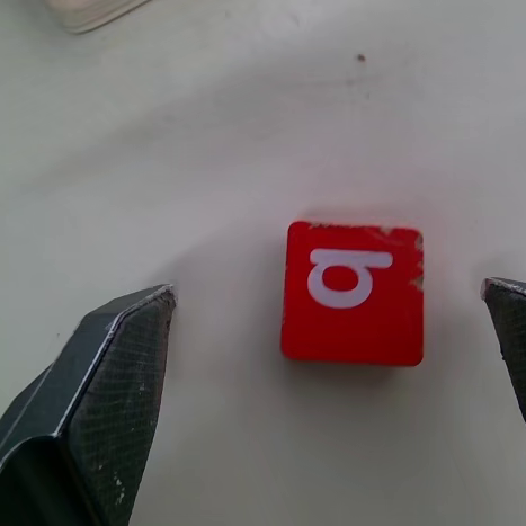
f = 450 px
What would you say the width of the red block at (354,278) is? Around 2.9 cm, I'd say.
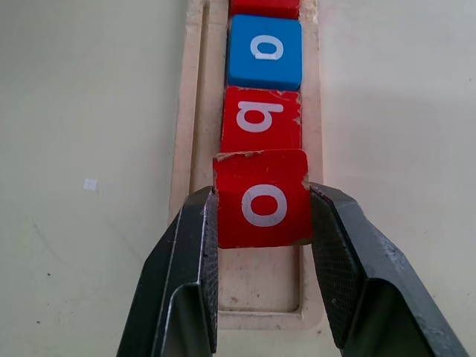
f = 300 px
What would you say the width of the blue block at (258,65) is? Around 3.0 cm, I'd say.
